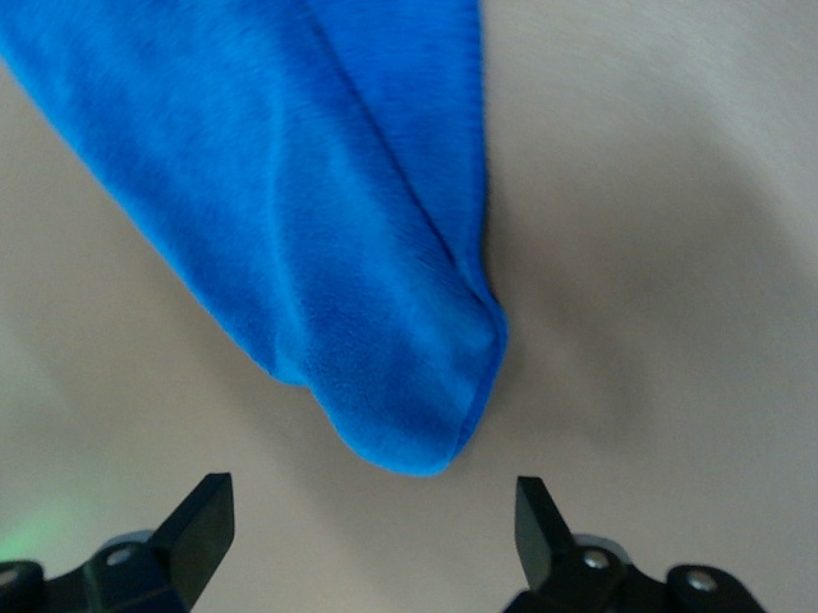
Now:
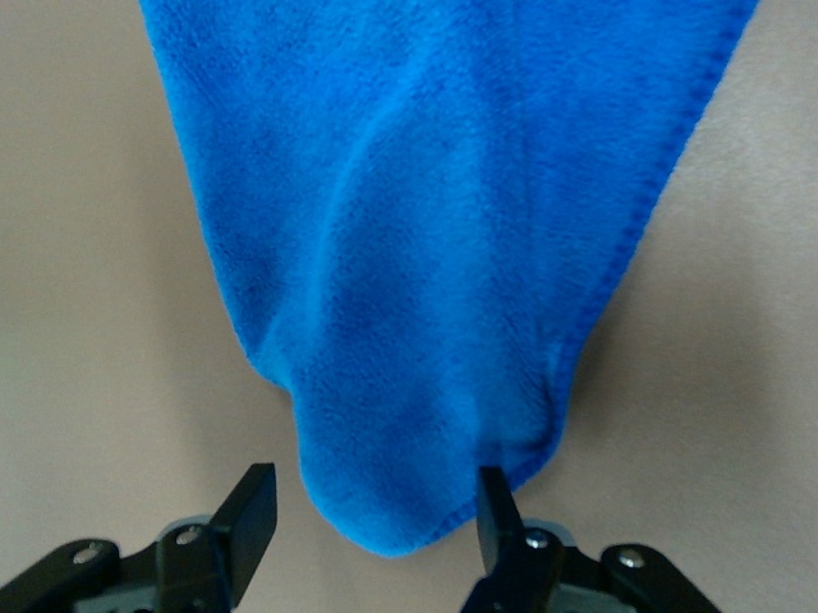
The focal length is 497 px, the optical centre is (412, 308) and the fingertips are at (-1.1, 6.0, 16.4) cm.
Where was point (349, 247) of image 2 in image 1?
[296, 260]
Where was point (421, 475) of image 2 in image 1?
[429, 401]
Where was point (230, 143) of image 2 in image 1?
[187, 226]
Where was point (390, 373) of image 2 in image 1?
[368, 337]
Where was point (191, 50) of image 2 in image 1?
[130, 173]
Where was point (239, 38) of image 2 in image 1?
[158, 149]
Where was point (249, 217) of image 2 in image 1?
[224, 273]
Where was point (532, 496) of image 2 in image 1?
[513, 381]
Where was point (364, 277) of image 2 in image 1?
[316, 277]
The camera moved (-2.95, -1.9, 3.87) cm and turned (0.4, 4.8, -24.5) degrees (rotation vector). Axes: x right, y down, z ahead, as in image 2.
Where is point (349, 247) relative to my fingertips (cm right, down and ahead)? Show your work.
In image 1: (296, 260)
Lens distortion: small
With the camera's turn undone = (296, 260) rotated by (-0.4, -4.8, 24.5) degrees = (283, 209)
Parallax in x = 283 − 349 = -66 px
Pixels from centre = 283 − 412 = -129 px
Depth = (focal length × move right − pixels from centre × move ahead) ÷ parallax = (497 × (-2.95) − (-129) × 3.87) ÷ (-66) = (-1466.15 − (-499.23)) ÷ (-66) = -966.92 ÷ (-66) = 14.7 cm
Right of the camera = (x − centre x) × depth ÷ focal length = (349 − 412) × 14.7 ÷ 497 = -1.9 cm
Down from the camera = (y − centre y) × depth ÷ focal length = (247 − 308) × 14.7 ÷ 497 = -1.8 cm
From the fingertips = (right, down, depth) − fingertips = (-1.9, -1.8, 14.7) − (-1.1, 6.0, 16.4) = (-0.8, -7.8, -1.7) cm
Is that point where the fingertips would close? no
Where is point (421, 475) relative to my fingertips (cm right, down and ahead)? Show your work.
In image 1: (429, 401)
Lens distortion: small
With the camera's turn undone = (429, 401) rotated by (-0.4, -4.8, 24.5) degrees = (348, 395)
Parallax in y = 395 − 475 = -80 px
Pixels from centre = 395 − 308 = 87 px
Depth = (focal length × move down − pixels from centre × move ahead) ÷ parallax = (497 × (-1.9) − 87 × 3.87) ÷ (-80) = (-944.3 − 336.69) ÷ (-80) = -1280.99 ÷ (-80) = 16.0 cm
Right of the camera = (x − centre x) × depth ÷ focal length = (421 − 412) × 16.0 ÷ 497 = 0.3 cm
Down from the camera = (y − centre y) × depth ÷ focal length = (475 − 308) × 16.0 ÷ 497 = 5.4 cm
From the fingertips = (right, down, depth) − fingertips = (0.3, 5.4, 16.0) − (-1.1, 6.0, 16.4) = (1.4, -0.6, -0.4) cm
Is that point where the fingertips would close? yes
